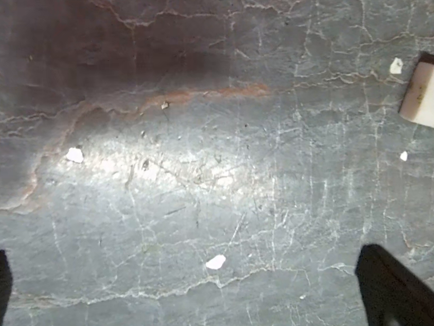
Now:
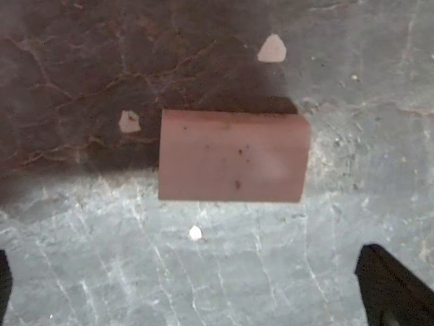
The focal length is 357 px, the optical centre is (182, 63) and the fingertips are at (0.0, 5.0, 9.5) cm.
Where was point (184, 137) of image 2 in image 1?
out of view
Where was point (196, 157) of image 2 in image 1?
out of view
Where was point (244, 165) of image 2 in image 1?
out of view
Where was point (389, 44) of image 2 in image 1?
out of view
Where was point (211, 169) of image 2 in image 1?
out of view
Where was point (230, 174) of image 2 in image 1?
out of view
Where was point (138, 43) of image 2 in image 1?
[420, 14]
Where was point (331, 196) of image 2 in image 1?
out of view
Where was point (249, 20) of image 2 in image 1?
out of view
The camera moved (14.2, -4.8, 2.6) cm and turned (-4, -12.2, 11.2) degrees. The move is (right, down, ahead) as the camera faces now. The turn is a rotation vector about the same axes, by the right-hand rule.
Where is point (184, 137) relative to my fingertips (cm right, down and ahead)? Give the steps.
Same point in image 1: out of view, so can't triangulate
Depth ≈ 10.2 cm
Right of the camera = (x − centre x) × depth / focal length = (184 − 182) × 10.2 / 357 = 0.1 cm
Down from the camera = (y − centre y) × depth / focal length = (137 − 63) × 10.2 / 357 = 2.1 cm
From the fingertips = (right, down, depth) − fingertips = (0.1, 2.1, 10.2) − (0.0, 5.0, 9.5) = (0.1, -2.9, 0.7) cm
Is that point where the fingertips would close? no
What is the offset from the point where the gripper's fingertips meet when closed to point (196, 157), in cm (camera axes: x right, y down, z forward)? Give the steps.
Same point in image 1: out of view, so can't triangulate
Depth ≈ 10.4 cm
Right of the camera = (x − centre x) × depth / focal length = (196 − 182) × 10.4 / 357 = 0.4 cm
Down from the camera = (y − centre y) × depth / focal length = (157 − 63) × 10.4 / 357 = 2.7 cm
From the fingertips = (right, down, depth) − fingertips = (0.4, 2.7, 10.4) − (0.0, 5.0, 9.5) = (0.4, -2.3, 0.9) cm
Is that point where the fingertips would close? no
